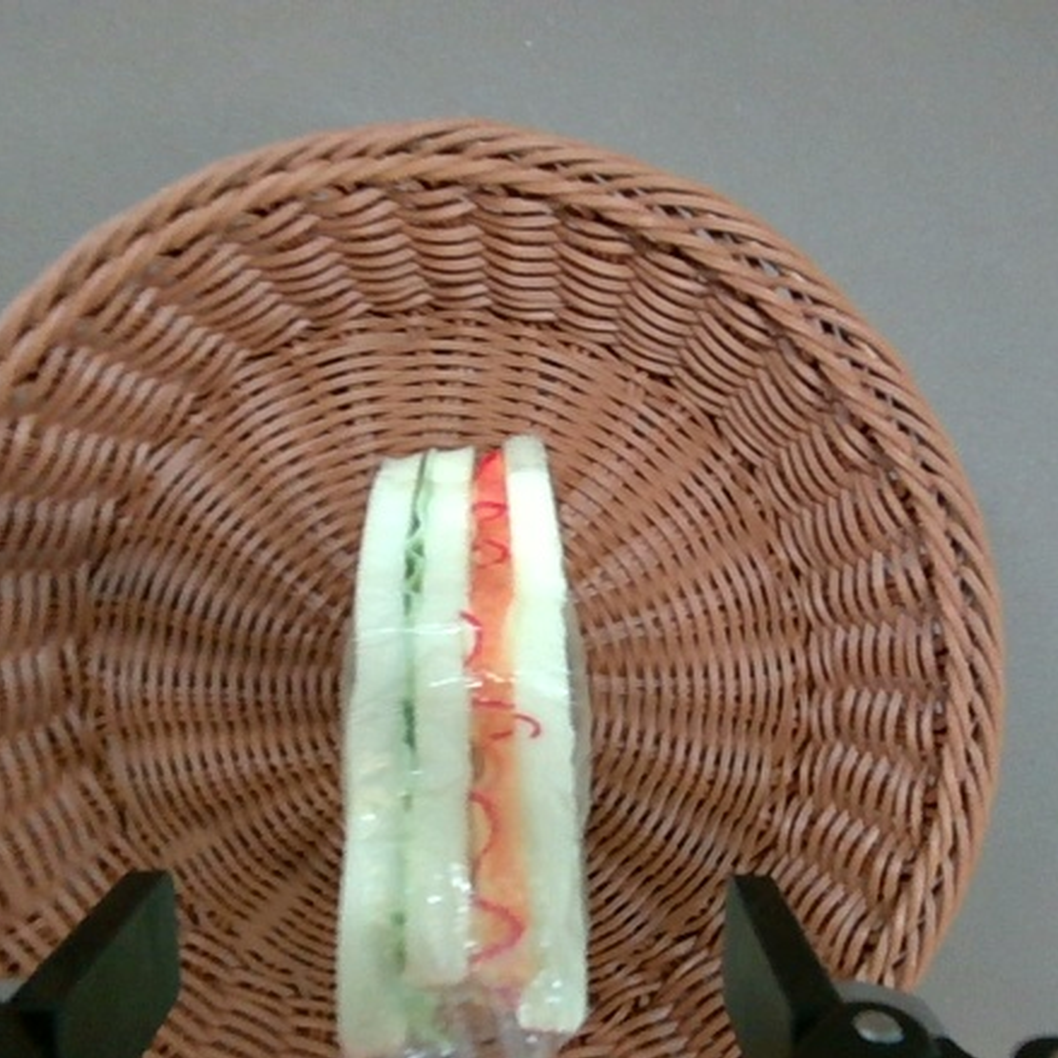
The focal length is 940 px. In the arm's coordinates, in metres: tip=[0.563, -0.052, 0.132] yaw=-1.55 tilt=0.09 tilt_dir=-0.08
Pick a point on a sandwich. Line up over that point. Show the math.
Sandwich: at (466, 772)
Spot straight below the gripper: (464, 849)
Offset right in the image ≈ 0.000 m
Offset up in the image ≈ 0.013 m
Image right, in the arm's axes = (cos(yaw), sin(yaw)) = (cos(-1.55), sin(-1.55)) = (0.021, -1.000)
Image up, in the arm's axes = (-sin(yaw), cos(yaw)) = (1.000, 0.021)
Move = offset right · image right + offset up · image up = 0.000 · (0.021, -1.000) + 0.013 · (1.000, 0.021) = (0.013, 0.000) m
Target = tip + move = (0.563, -0.052) + (0.013, 0.000) = (0.576, -0.052) m
Distance to move = √(0.013² + 0.000²) = 0.013 m
Lined up before moving (within 0.02 m)? 0.013 < 0.02, so yes
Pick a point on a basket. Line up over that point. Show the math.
Basket: at (114, 606)
Spot straight below the gripper: (464, 849)
Offset right in the image ≈ -0.110 m
Offset up in the image ≈ 0.040 m
Image right, in the arm's axes = (cos(yaw), sin(yaw)) = (cos(-1.55), sin(-1.55)) = (0.021, -1.000)
Image up, in the arm's axes = (-sin(yaw), cos(yaw)) = (1.000, 0.021)
Move = offset right · image right + offset up · image up = -0.110 · (0.021, -1.000) + 0.040 · (1.000, 0.021) = (0.038, 0.111) m
Target = tip + move = (0.563, -0.052) + (0.038, 0.111) = (0.601, 0.059) m
Distance to move = √(0.038² + 0.111²) = 0.117 m
Lined up before moving (within 0.02 m)? 0.117 ≥ 0.02, so no
